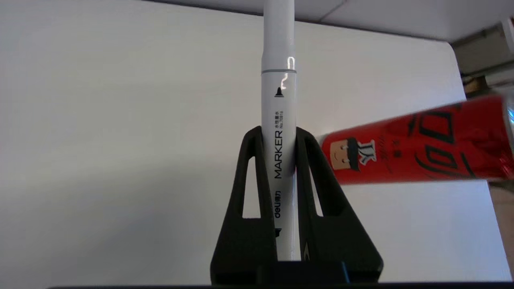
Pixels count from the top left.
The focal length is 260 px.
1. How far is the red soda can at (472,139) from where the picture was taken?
16.3 cm
